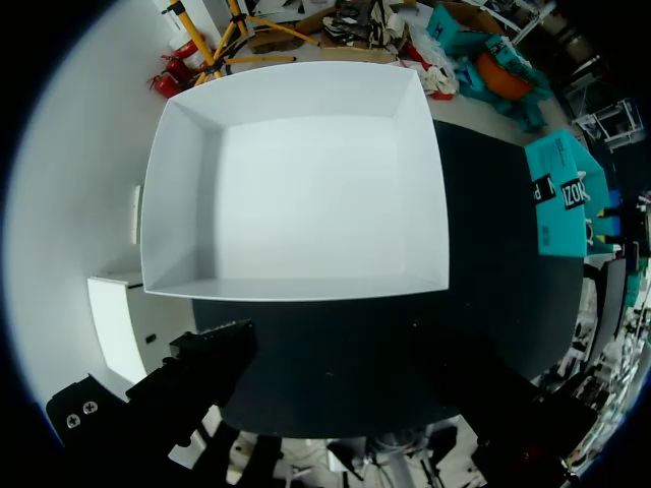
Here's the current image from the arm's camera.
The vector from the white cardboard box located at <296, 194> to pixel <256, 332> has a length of 9.8 inches.
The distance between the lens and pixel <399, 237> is 13.5 inches.
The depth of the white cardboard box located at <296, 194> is 13.4 inches.
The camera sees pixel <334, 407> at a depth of 13.7 inches.
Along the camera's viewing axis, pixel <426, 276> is 10.1 inches out.
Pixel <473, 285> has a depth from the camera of 13.7 inches.
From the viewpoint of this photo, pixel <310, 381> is 13.6 inches away.
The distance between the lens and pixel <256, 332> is 13.6 inches.
